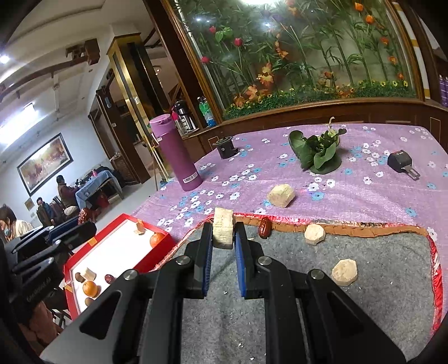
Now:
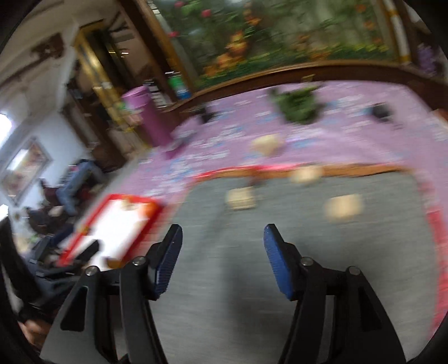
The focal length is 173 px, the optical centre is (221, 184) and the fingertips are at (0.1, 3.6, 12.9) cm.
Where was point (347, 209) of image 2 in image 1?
[350, 273]
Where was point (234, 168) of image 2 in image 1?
[245, 214]
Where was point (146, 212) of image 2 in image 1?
[155, 242]
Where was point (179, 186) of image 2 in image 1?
[189, 221]
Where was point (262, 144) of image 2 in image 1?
[276, 192]
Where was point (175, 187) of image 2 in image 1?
[186, 221]
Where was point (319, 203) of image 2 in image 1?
[324, 263]
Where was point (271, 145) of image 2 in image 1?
[285, 194]
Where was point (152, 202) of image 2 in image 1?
[161, 233]
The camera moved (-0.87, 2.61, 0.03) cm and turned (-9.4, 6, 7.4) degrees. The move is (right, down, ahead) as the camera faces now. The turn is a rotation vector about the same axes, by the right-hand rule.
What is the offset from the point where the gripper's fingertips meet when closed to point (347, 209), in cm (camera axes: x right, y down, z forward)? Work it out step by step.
In image 1: (350, 273)
Lens distortion: too large to triangulate
Estimated depth ~ 14.2 cm
Right of the camera ~ 12.9 cm
Down from the camera ~ 2.6 cm
Offset = (right, down, depth) - fingertips = (12.9, 2.6, 14.2) - (0.1, 3.6, 12.9) = (12.8, -1.0, 1.3) cm
Would closing now pinch that exact spot? no
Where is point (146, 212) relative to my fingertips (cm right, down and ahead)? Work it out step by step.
In image 1: (155, 242)
Lens distortion: too large to triangulate
Estimated depth ~ 27.8 cm
Right of the camera ~ -13.1 cm
Down from the camera ~ 4.8 cm
Offset = (right, down, depth) - fingertips = (-13.1, 4.8, 27.8) - (0.1, 3.6, 12.9) = (-13.2, 1.2, 14.9) cm
Would closing now pinch that exact spot? no
